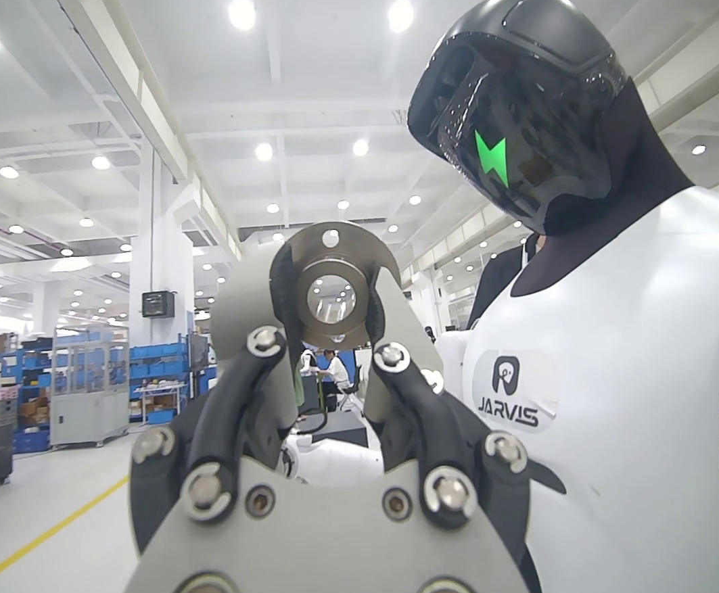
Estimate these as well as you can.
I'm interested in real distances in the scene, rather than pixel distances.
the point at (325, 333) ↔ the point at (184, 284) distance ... 695 cm
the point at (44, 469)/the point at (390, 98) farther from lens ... the point at (390, 98)
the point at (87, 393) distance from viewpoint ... 478 cm
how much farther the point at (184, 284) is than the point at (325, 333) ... 602 cm
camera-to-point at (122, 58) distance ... 320 cm
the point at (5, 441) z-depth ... 310 cm
